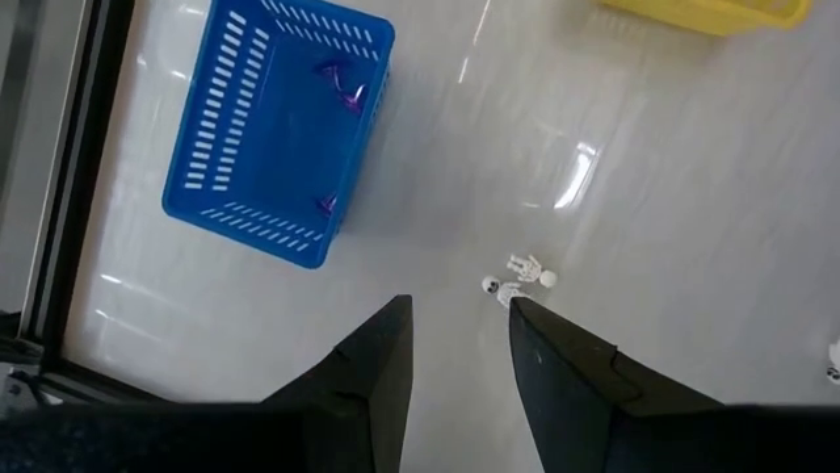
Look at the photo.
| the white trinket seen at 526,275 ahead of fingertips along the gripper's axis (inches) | 6.9 |
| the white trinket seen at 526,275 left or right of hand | right |
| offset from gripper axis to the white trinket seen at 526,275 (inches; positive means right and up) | [2.4, -2.7] |
